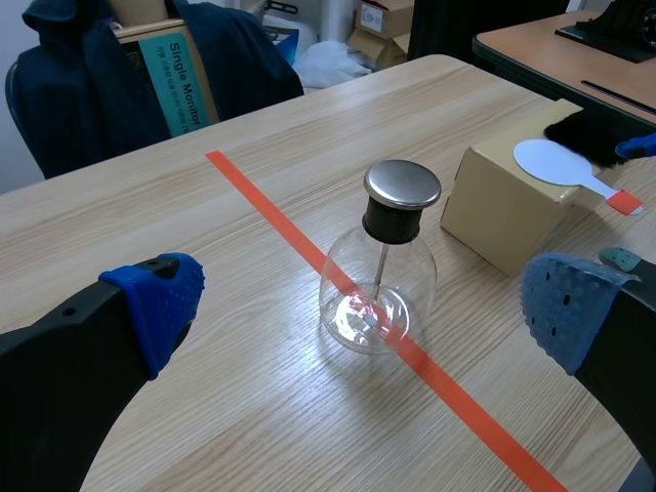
(1) How much larger is the depth of the point at (171, 149) than that of the point at (171, 239)?
Solution: 11.0 centimeters farther.
(2) What's the z-distance of the point at (397, 46) from the camera?
Solution: Roughly 203.3 centimeters.
(3) What's the camera's distance to the point at (304, 26)?
Solution: Maybe 231.9 centimeters.
